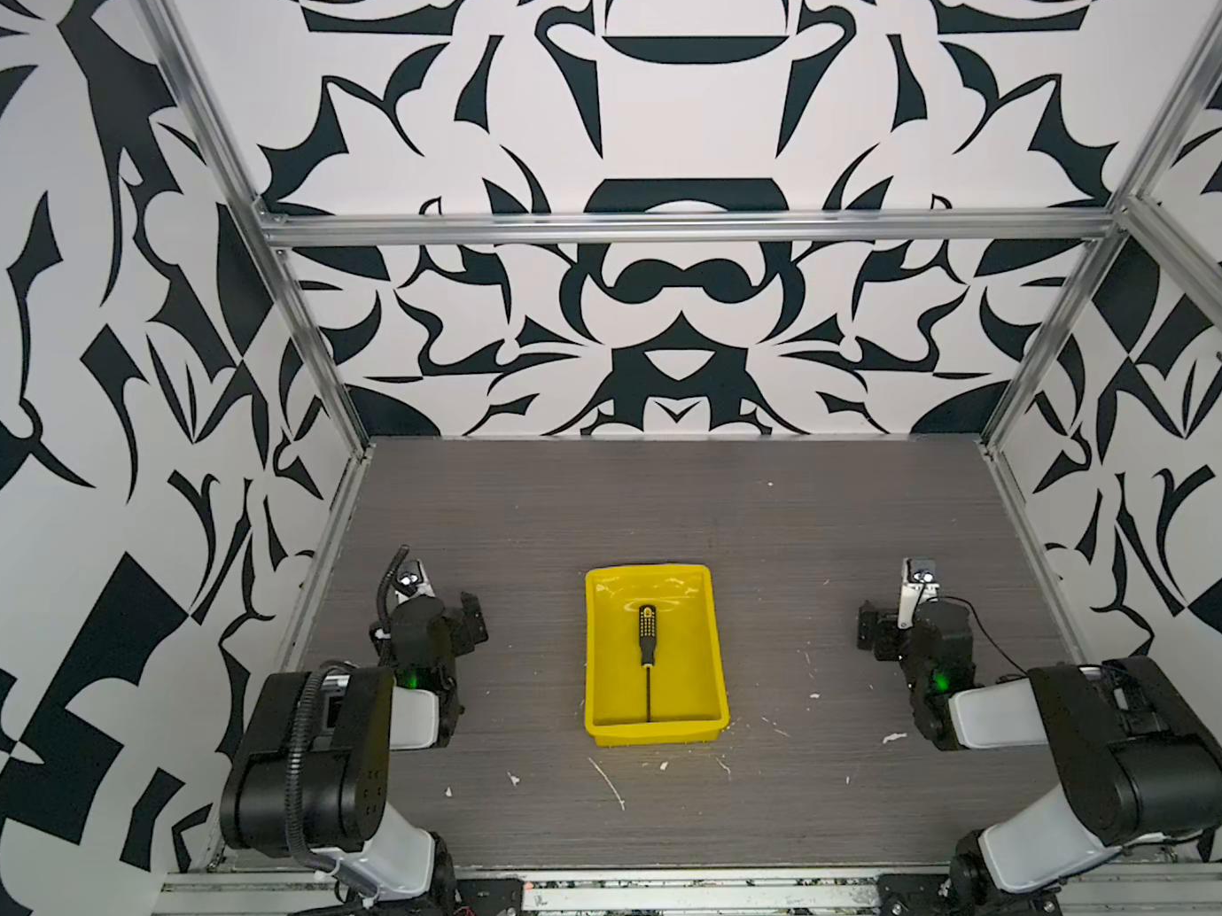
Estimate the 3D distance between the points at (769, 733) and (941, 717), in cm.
24.3
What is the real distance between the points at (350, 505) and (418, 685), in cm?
55.7
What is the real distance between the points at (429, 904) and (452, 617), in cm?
28.7
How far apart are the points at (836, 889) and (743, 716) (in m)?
0.224
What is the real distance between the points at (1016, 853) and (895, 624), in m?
0.303
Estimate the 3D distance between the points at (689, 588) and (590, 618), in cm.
17.0
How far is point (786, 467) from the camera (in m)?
1.250
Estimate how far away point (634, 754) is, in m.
0.875
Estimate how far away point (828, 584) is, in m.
1.041
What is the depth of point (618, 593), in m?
1.010
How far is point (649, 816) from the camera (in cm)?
82.9
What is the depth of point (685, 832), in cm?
81.7
